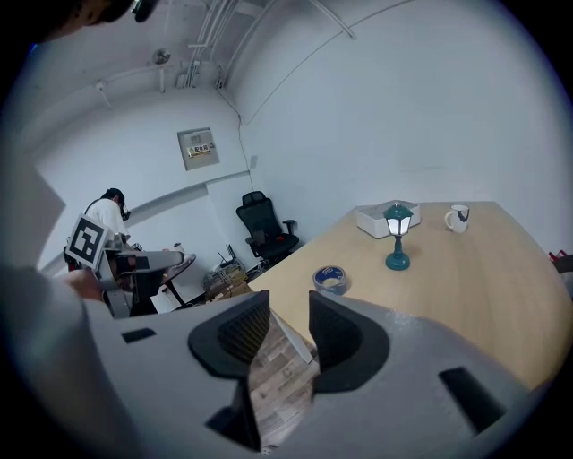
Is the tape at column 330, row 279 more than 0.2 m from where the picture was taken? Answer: yes
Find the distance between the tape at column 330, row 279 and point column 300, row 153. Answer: 1.21 m
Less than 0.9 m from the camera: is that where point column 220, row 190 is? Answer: no
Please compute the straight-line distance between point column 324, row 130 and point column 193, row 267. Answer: 2.12 m
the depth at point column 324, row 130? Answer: 0.94 m
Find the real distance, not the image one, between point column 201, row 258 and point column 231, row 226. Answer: 0.59 m
